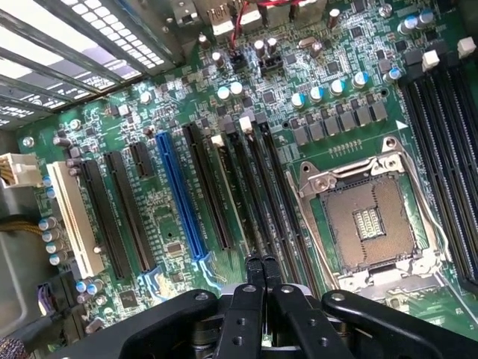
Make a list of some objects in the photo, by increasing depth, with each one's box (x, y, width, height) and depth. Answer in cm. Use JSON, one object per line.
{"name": "cylindrical capacitor", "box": [416, 8, 19, 22], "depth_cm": 17.8}
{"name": "cylindrical capacitor", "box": [397, 15, 21, 20], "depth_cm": 17.9}
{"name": "cylindrical capacitor", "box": [327, 8, 14, 21], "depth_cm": 18.0}
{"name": "cylindrical capacitor", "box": [383, 67, 19, 16], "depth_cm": 18.0}
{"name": "cylindrical capacitor", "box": [352, 72, 17, 16], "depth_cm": 18.3}
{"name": "cylindrical capacitor", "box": [254, 40, 11, 18], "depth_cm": 18.7}
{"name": "cylindrical capacitor", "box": [309, 86, 15, 16], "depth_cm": 18.7}
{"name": "cylindrical capacitor", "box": [211, 52, 14, 17], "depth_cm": 19.1}
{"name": "cylindrical capacitor", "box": [198, 34, 13, 16], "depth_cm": 19.3}
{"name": "black PCIe slot", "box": [182, 123, 52, 127], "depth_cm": 19.8}
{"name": "black PCIe slot", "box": [246, 133, 54, 150], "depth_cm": 19.9}
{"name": "blue PCIe slot", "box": [155, 132, 53, 129], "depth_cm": 20.0}
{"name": "black RAM slot", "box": [129, 142, 26, 36], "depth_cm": 20.3}
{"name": "black PCIe slot", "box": [104, 152, 52, 120], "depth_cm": 20.6}
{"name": "white PCI slot", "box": [47, 162, 58, 116], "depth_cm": 20.7}
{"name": "black PCIe slot", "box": [80, 160, 51, 119], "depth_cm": 20.8}
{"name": "cylindrical capacitor", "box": [52, 137, 20, 10], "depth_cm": 20.9}
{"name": "cylindrical capacitor", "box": [49, 251, 19, 15], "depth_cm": 21.6}
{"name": "cylindrical capacitor", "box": [38, 217, 20, 14], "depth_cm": 21.7}

